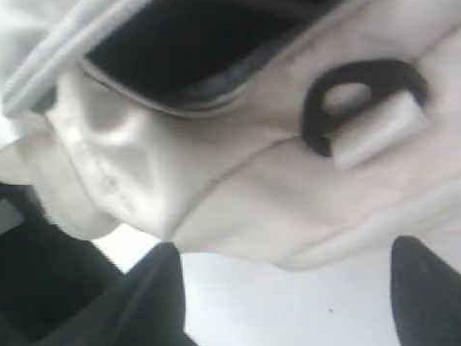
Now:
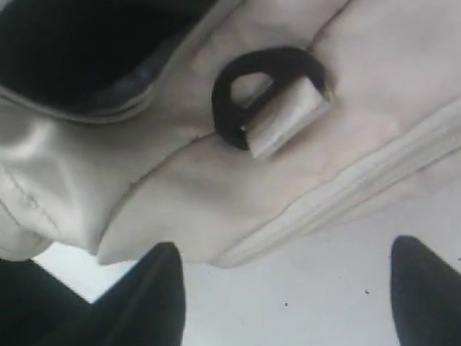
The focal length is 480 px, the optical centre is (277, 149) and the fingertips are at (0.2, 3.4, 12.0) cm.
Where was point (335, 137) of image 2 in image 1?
[426, 154]
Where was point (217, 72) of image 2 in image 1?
[314, 78]
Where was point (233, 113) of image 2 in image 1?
[322, 120]
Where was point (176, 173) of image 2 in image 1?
[257, 173]
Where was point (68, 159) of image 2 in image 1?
[157, 150]
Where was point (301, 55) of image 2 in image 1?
[406, 69]
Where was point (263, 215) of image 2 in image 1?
[338, 223]
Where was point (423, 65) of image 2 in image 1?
out of view
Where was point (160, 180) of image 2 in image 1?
[241, 178]
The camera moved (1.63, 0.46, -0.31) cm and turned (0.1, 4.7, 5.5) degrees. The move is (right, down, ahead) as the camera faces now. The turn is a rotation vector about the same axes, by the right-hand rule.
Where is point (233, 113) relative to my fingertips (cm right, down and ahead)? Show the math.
Match in image 1: (322, 120)
Lens distortion: small
Without the rotation = (322, 120) rotated by (-0.1, -4.7, -5.5) degrees = (280, 119)
Disparity in x = 280 − 233 = 47 px
Pixels from centre = 280 − 277 = 3 px
Depth = (focal length × move right − pixels from centre × move ahead) ÷ disparity = (480 × 1.63 − 3 × (-0.31)) ÷ 47 = (782.4 − (-0.93)) ÷ 47 = 783.33 ÷ 47 = 16.7 cm
Right of the camera = (x − centre x) × depth ÷ focal length = (233 − 277) × 16.7 ÷ 480 = -1.5 cm
Down from the camera = (y − centre y) × depth ÷ focal length = (113 − 149) × 16.7 ÷ 480 = -1.3 cm
Offset = (right, down, depth) − fingertips = (-1.5, -1.3, 16.7) − (0.2, 3.4, 12.0) = (-1.7, -4.7, 4.7) cm
Would the fingertips close on that exact spot? no
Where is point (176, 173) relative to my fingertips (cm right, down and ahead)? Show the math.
Match in image 1: (257, 173)
Lens distortion: small
Without the rotation = (257, 173) rotated by (-0.1, -4.7, -5.5) degrees = (220, 178)
Disparity in x = 220 − 176 = 44 px
Pixels from centre = 220 − 277 = -57 px
Depth = (focal length × move right − pixels from centre × move ahead) ÷ disparity = (480 × 1.63 − (-57) × (-0.31)) ÷ 44 = (782.4 − 17.67) ÷ 44 = 764.73 ÷ 44 = 17.4 cm
Right of the camera = (x − centre x) × depth ÷ focal length = (176 − 277) × 17.4 ÷ 480 = -3.7 cm
Down from the camera = (y − centre y) × depth ÷ focal length = (173 − 149) × 17.4 ÷ 480 = 0.9 cm
Offset = (right, down, depth) − fingertips = (-3.7, 0.9, 17.4) − (0.2, 3.4, 12.0) = (-3.9, -2.5, 5.4) cm
Would the fingertips close on that exact spot? no
